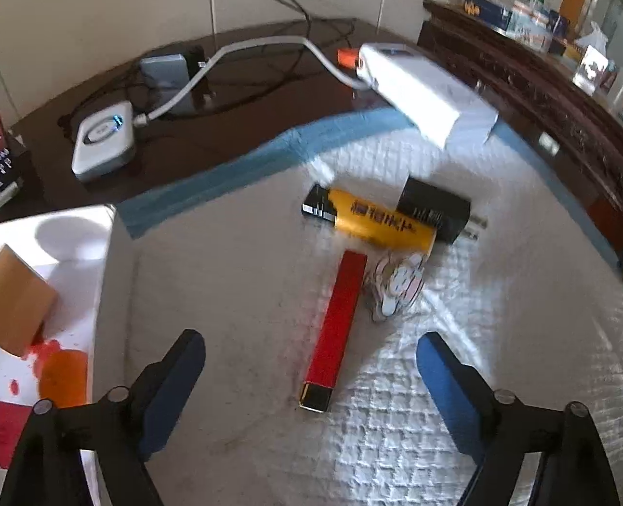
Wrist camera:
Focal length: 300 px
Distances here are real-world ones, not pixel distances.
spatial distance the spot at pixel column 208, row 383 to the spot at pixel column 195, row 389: 0.3 inches
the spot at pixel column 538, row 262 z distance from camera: 6.8 inches
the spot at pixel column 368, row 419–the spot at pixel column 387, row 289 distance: 2.5 inches
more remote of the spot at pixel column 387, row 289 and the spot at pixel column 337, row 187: the spot at pixel column 337, row 187
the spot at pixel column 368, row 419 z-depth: 4.7 inches
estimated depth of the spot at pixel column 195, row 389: 4.8 inches
